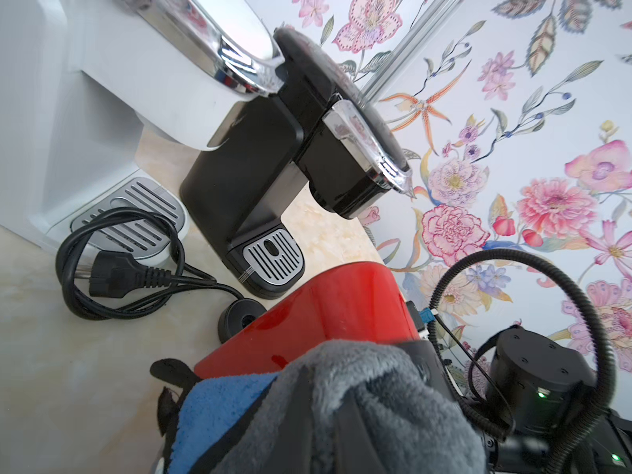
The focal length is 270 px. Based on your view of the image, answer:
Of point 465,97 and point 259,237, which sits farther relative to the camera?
point 465,97

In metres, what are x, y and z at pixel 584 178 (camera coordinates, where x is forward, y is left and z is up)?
(0.483, -0.506, 0.103)

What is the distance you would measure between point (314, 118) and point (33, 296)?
10.54 inches

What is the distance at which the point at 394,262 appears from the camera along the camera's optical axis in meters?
0.72

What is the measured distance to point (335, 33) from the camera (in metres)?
0.56

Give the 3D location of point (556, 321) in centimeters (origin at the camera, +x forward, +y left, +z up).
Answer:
(51.7, -47.9, -15.7)

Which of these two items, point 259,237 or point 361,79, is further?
point 361,79

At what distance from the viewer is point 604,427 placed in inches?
9.23

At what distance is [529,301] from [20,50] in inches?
29.84

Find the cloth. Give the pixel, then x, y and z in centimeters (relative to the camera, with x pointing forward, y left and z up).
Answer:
(407, 420), at (7.9, -2.7, -5.1)

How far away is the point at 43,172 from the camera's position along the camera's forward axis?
0.20 m

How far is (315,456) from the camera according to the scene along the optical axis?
0.212 feet

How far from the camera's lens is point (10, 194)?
0.20m

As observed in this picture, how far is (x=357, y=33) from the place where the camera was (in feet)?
1.90

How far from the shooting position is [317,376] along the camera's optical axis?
0.08 meters

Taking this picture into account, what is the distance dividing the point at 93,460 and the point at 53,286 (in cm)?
12.9

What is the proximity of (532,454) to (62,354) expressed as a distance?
1.288 feet

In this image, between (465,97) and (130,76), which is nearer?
(130,76)
